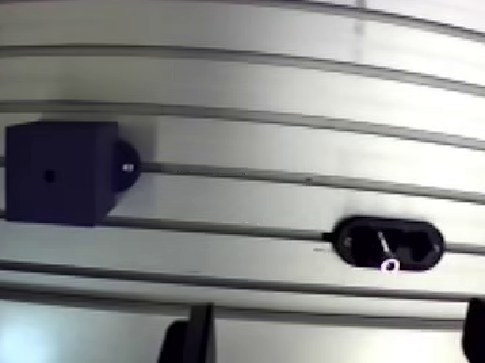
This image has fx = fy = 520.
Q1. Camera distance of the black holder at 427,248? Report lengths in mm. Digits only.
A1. 435

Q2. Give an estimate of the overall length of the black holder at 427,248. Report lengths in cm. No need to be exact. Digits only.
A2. 11

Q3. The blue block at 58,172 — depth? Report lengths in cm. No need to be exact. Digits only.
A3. 37

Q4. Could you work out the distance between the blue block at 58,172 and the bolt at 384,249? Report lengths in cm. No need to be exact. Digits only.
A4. 27

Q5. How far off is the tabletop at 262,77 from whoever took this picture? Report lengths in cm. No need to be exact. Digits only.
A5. 42

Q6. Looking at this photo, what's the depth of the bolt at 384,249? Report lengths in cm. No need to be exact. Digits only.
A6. 43

